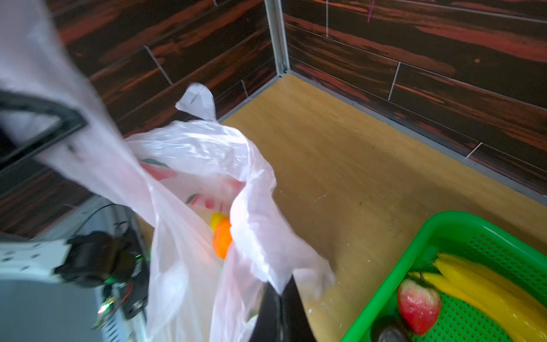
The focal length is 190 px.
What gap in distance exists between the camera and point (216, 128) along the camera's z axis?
0.660ft

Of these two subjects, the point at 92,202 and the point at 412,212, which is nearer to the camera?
the point at 412,212

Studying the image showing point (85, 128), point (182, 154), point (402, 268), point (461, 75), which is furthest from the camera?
point (461, 75)

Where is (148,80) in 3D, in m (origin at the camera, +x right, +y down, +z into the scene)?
(-0.380, -0.239, 0.553)

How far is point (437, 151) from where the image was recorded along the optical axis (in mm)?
482

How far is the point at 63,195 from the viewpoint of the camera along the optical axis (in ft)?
1.861

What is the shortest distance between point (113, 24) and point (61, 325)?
0.659 m

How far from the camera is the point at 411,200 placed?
0.434m

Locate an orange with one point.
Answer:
(221, 242)

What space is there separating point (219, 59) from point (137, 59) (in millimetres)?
237

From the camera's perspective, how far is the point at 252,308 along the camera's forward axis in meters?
0.152

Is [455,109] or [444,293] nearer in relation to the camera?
[444,293]

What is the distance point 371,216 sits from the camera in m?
0.433

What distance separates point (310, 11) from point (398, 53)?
287mm

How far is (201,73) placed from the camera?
63.9 centimetres

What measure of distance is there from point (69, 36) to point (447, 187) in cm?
89.7

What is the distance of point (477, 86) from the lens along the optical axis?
37.3 cm

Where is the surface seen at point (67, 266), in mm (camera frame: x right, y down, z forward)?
(-377, 163, 339)
